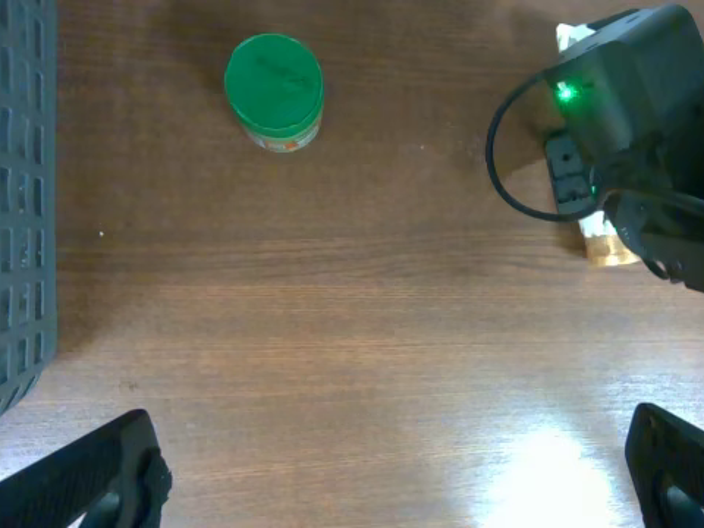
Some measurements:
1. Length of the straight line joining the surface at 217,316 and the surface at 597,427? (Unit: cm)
37.2 centimeters
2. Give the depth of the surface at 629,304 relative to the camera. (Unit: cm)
44.1 centimeters
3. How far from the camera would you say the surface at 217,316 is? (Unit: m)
0.415 meters
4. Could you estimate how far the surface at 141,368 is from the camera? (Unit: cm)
41.2 centimeters
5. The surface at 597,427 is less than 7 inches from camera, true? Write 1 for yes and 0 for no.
0
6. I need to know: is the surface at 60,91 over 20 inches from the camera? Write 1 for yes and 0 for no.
0
